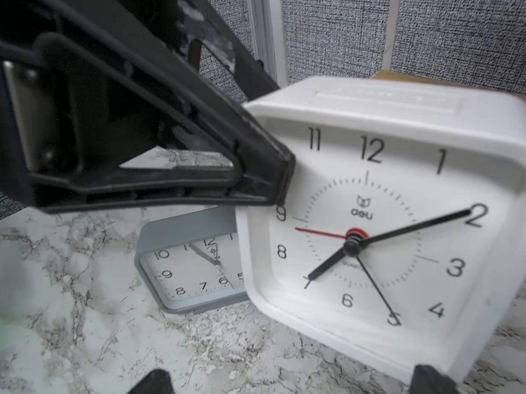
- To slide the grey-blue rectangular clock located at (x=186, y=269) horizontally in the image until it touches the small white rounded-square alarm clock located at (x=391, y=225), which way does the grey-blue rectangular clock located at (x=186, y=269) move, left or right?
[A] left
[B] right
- B
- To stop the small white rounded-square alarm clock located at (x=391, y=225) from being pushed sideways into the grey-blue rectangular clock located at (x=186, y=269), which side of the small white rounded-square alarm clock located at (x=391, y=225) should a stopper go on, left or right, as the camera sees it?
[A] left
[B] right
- A
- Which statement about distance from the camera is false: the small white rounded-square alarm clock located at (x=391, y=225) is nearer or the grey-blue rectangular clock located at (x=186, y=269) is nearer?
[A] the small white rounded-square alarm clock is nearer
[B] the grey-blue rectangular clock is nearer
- B
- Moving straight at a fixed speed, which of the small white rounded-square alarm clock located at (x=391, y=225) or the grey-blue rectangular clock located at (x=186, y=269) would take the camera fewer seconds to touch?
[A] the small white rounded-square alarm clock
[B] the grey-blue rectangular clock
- A
